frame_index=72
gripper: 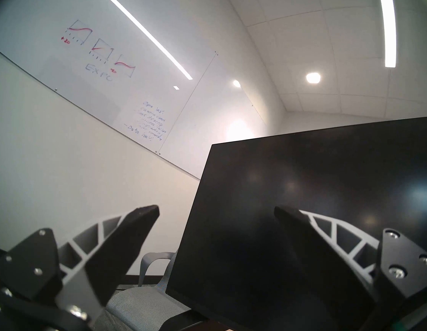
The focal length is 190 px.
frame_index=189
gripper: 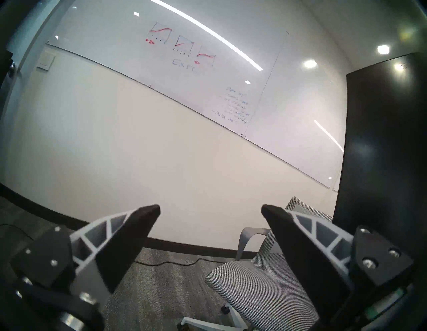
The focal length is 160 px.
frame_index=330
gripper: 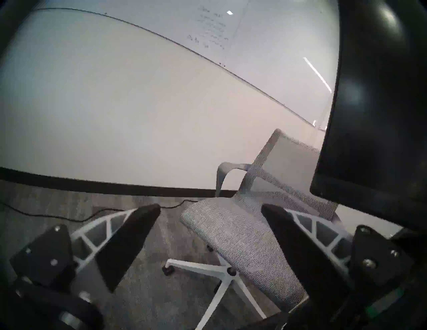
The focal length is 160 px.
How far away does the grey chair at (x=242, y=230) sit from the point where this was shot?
675 mm.
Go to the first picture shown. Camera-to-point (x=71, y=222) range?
1235 mm.
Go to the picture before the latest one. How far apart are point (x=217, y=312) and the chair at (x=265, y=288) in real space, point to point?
615 mm.
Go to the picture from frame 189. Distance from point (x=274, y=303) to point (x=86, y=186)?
1387 mm.
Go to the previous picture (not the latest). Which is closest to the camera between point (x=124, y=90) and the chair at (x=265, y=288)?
The chair at (x=265, y=288).
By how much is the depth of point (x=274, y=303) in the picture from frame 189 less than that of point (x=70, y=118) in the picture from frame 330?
300 mm.
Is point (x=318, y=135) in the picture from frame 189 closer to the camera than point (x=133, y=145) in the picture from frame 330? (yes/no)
No.
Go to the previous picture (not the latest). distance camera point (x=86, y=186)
1095 mm.
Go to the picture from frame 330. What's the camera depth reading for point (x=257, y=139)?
1768 mm.
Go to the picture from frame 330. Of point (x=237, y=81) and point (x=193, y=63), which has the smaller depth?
Point (x=193, y=63).
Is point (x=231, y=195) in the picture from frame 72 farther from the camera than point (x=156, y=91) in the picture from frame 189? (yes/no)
No.
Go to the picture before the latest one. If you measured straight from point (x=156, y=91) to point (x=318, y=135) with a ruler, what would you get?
1889 mm.
